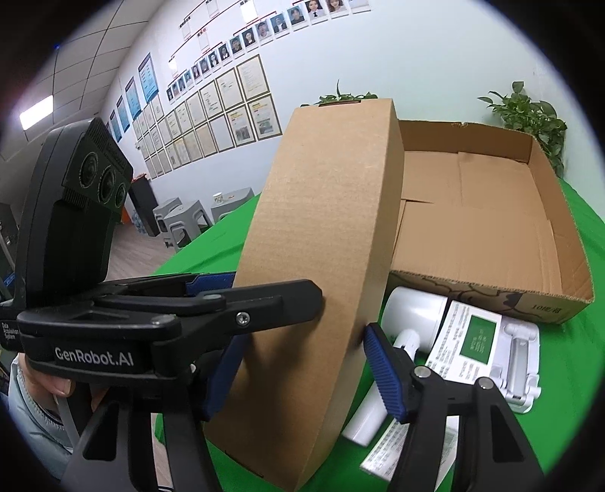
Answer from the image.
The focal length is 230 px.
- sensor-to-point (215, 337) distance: 60 mm
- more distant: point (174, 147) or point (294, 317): point (174, 147)
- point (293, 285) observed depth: 86 mm
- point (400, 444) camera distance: 109 mm
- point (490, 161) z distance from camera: 303 mm
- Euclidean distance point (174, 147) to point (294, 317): 2764 mm
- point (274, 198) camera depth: 120 mm
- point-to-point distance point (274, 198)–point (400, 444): 178 mm
